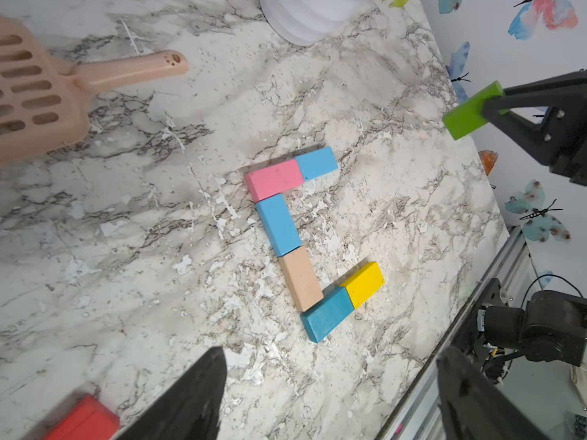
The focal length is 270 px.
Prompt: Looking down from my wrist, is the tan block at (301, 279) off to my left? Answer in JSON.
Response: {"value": true}

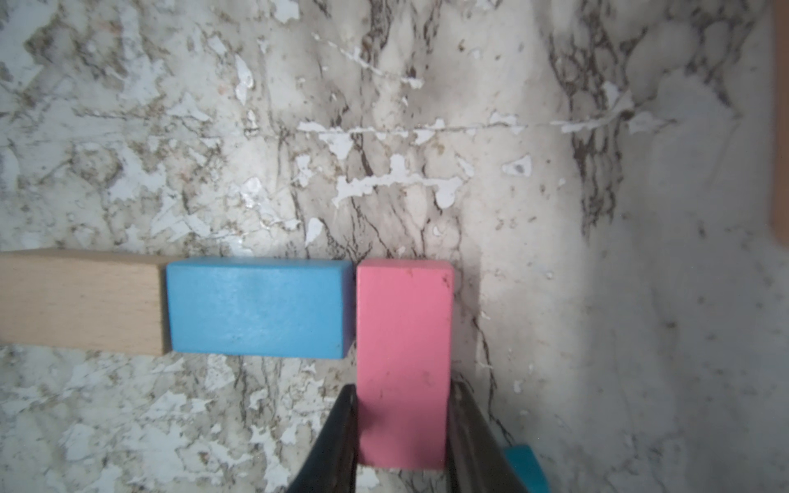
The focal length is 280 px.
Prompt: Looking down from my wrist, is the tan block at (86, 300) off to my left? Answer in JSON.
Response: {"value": true}

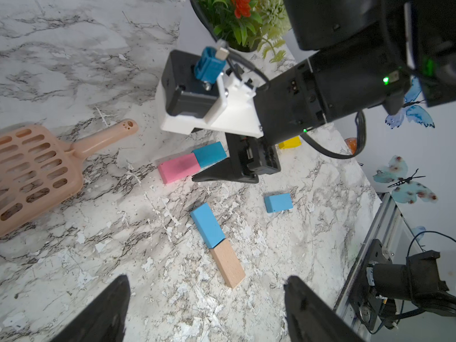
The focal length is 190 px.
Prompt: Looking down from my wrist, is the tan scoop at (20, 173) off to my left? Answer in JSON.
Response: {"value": true}

